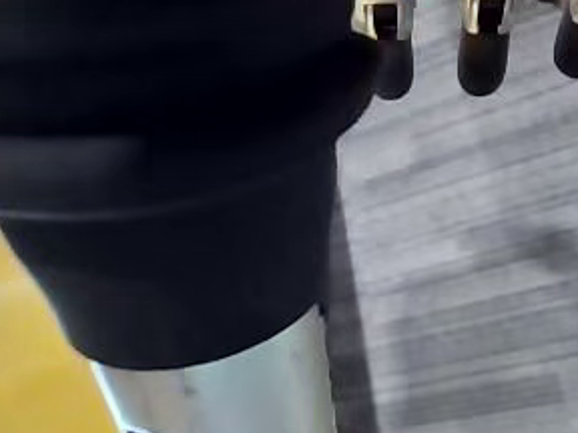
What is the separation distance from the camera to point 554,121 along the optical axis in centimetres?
60.6

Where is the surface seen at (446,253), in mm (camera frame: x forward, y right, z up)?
(647, 173, -40)

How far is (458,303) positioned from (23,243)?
0.615 metres

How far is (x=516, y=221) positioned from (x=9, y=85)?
2.032 feet

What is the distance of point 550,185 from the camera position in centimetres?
59.7

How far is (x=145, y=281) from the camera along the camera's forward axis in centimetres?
5.5

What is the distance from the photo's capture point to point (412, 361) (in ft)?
2.125

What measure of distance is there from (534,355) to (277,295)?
0.592m

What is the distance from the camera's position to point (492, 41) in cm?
17.6

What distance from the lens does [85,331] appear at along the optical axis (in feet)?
0.199

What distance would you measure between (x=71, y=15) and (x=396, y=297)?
0.648 meters

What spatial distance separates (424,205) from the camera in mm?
670

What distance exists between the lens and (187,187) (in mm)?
50

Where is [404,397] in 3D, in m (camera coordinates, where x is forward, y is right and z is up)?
(0.646, 0.126, -0.197)

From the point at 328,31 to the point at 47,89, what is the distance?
2.3 centimetres

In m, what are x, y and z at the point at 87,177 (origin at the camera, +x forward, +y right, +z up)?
(0.050, -0.015, 0.003)

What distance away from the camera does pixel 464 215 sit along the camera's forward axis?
64.2 centimetres

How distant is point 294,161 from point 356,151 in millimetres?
683
